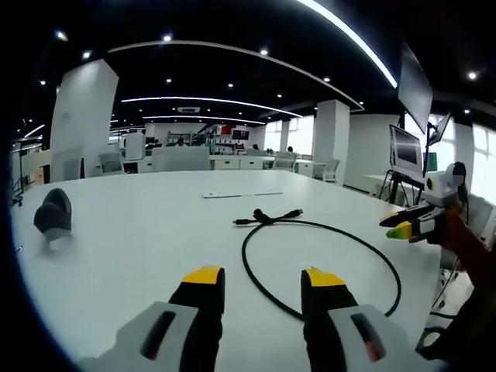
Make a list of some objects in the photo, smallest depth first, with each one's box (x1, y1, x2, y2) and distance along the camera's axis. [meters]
office chair: [152, 146, 211, 172]; 1.049 m
office chair: [271, 152, 298, 172]; 2.812 m
office chair: [315, 159, 340, 183]; 3.488 m
office chair: [246, 149, 267, 157]; 4.319 m

